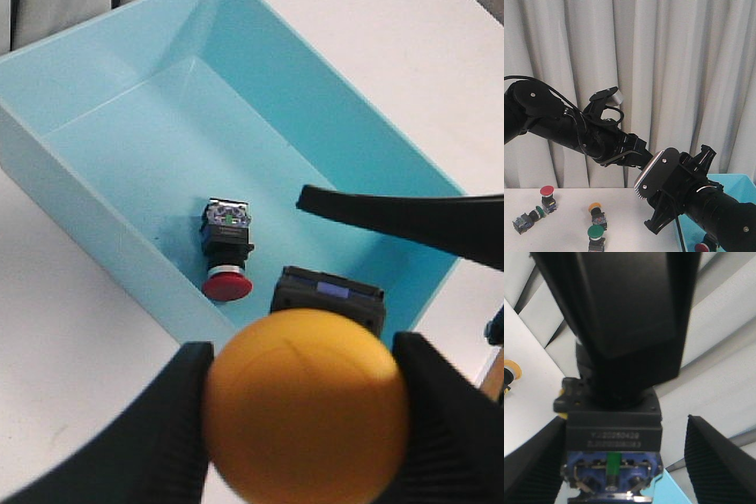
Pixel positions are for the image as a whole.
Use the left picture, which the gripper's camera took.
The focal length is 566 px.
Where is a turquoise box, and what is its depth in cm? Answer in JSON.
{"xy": [99, 148], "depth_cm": 47.2}
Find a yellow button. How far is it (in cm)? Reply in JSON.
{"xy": [307, 414], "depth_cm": 9.7}
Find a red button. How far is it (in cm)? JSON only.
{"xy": [228, 278], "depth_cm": 43.0}
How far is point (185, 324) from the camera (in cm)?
39.4
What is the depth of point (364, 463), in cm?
9.6
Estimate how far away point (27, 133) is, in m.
0.35
